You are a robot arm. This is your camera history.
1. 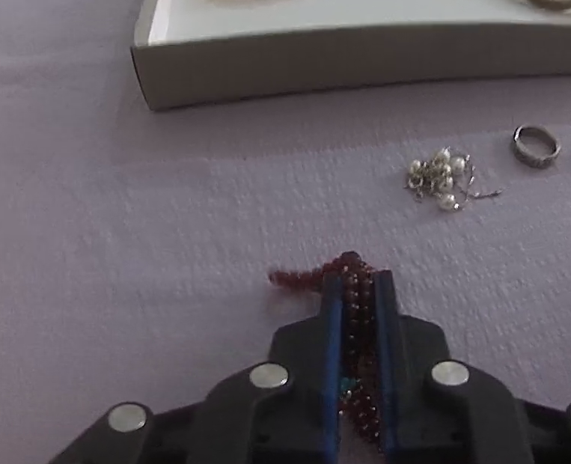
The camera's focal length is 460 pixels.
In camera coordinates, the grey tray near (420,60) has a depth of 19 centimeters.
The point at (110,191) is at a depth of 17 centimeters.
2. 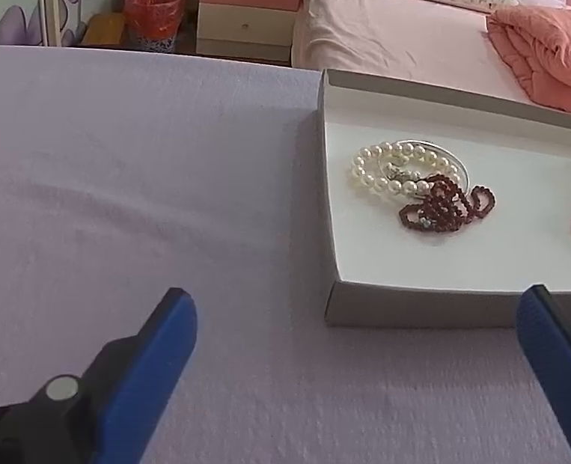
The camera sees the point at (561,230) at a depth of 29 centimeters.
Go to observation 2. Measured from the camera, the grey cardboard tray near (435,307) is 21 centimeters away.
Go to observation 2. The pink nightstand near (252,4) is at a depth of 176 centimeters.
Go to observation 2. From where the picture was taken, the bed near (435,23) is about 141 centimeters away.
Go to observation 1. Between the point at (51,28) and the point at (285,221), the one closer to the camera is the point at (285,221).
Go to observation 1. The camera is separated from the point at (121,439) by 6 centimeters.
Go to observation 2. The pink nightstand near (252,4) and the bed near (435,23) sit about 79 centimeters from each other.
